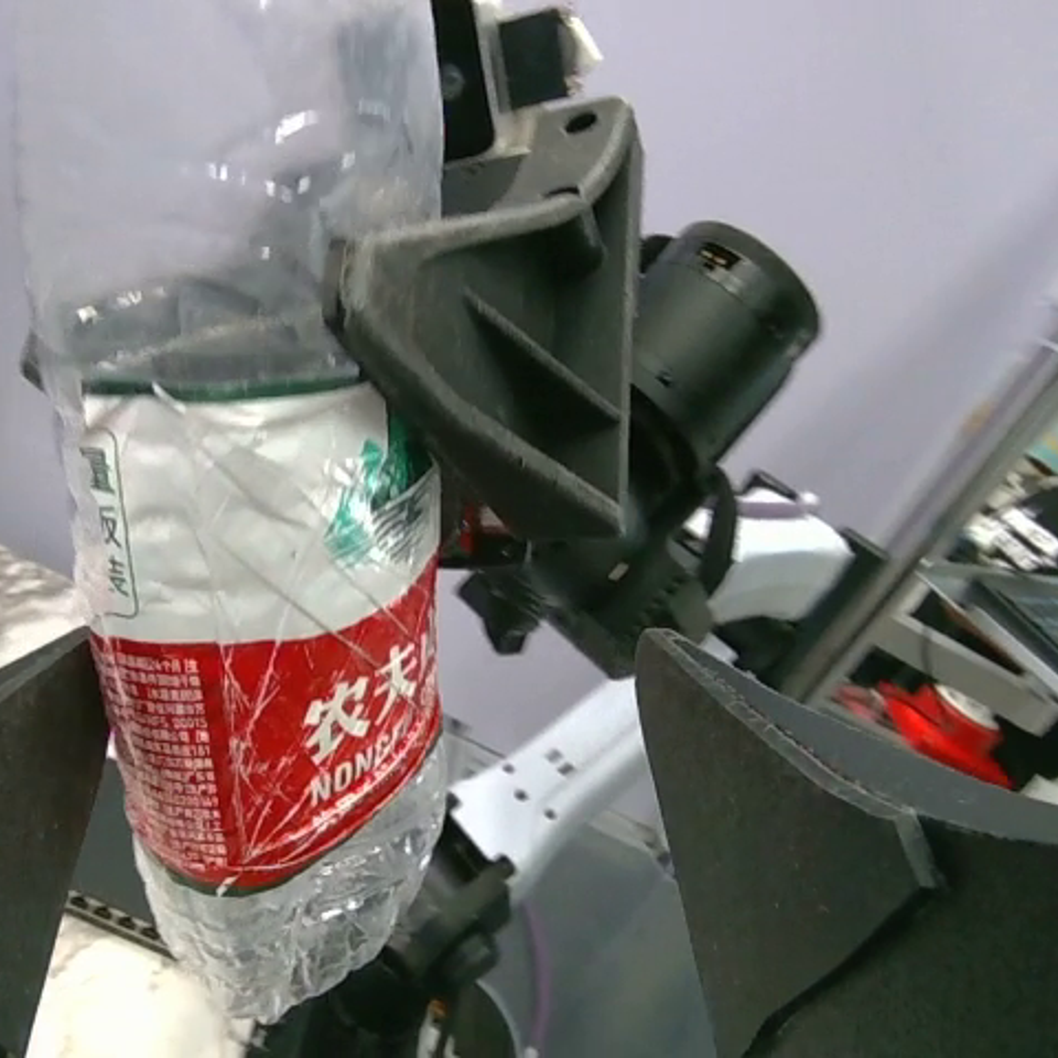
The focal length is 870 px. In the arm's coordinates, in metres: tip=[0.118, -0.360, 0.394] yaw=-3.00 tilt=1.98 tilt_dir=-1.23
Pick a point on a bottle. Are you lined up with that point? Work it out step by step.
Bottle: pixel (254, 664)
Where the gripper would land, going straight down: (375, 649)
Error right in the picture ≈ -0.020 m
Error up in the picture ≈ -0.033 m
Picture right, in the arm's axes = (cos(yaw), sin(yaw)) = (cos(-3.00), sin(-3.00)) = (-0.990, -0.141)
Picture up, in the arm's axes = (-sin(yaw), cos(yaw)) = (0.141, -0.990)
Move = error right × picture right + error up × picture up = -0.020 × (-0.990, -0.141) + (-0.033) × (0.141, -0.990) = (0.015, 0.035) m
New position = tip + move = (0.118, -0.360) + (0.015, 0.035) = (0.133, -0.325) m
Length of the move = √(0.015² + 0.035²) = 0.038 m
Lined up (within 0.02 m)? 0.038 ≥ 0.02, so no
